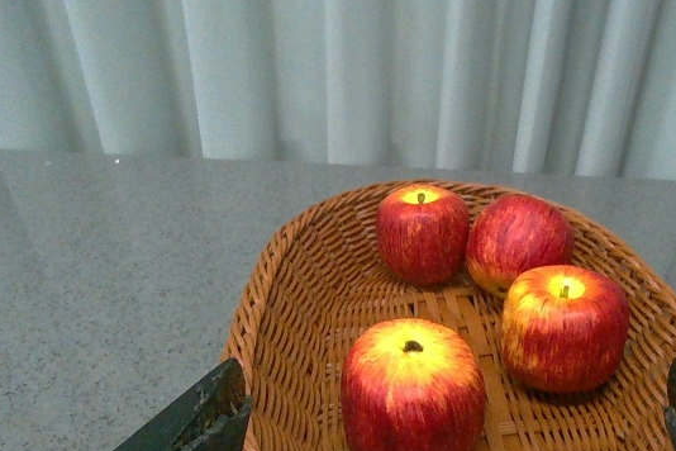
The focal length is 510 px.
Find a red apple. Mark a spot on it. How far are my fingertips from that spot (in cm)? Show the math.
Where the fingertips would meet: at (446, 366), depth ≈ 10.2 cm
Red apple: at (412, 381), depth ≈ 21.2 cm
Forward = object depth - fingertip depth = 21.2 - 10.2 = 11.0 cm
Right of the fingertips ≈ -0.5 cm
Down from the fingertips ≈ 3.0 cm
Distance = √(forward² + right² + down²) = √(11.0² + (-0.5)² + 3.0²) = 11.4 cm
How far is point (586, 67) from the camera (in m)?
0.620
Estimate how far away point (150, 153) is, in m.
0.688
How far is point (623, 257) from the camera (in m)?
0.327
